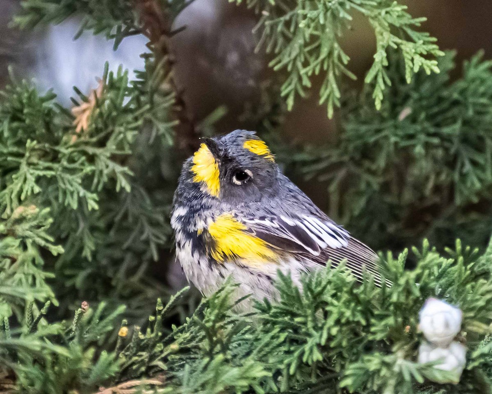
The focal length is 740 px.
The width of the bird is 5.4 centimeters.
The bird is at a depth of 27.1 centimeters.
